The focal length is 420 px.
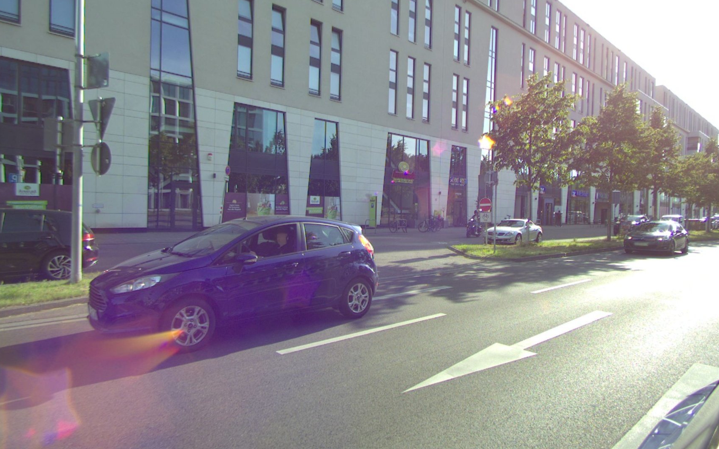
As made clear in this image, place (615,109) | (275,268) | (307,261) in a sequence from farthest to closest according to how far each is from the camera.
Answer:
1. (615,109)
2. (307,261)
3. (275,268)

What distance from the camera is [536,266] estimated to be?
13.2m

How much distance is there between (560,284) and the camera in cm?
941

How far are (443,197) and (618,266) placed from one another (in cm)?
2242

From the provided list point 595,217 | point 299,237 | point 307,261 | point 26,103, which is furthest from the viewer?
point 595,217

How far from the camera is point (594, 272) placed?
1174 cm

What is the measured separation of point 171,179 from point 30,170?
5714 mm

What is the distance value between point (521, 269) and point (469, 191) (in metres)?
26.7

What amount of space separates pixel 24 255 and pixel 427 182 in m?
29.3

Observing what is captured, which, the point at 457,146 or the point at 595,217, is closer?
the point at 457,146

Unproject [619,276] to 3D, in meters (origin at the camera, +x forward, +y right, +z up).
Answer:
(11.05, 6.63, -1.27)

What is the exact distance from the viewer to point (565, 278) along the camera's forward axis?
34.2ft

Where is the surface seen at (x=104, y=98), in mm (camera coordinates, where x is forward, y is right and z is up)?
(7440, -4701, 2238)

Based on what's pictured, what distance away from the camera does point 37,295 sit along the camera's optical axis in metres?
6.27

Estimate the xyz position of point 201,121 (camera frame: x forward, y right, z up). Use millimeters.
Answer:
(21155, -8211, 5164)

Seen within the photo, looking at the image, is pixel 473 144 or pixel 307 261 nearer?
pixel 307 261

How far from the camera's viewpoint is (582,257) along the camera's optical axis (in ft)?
53.6

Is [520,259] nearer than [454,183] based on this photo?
Yes

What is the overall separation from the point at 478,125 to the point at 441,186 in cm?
780

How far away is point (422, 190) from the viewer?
35782 millimetres

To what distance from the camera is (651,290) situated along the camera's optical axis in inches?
350

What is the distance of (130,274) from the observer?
473 cm

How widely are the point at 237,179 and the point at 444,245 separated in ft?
38.1
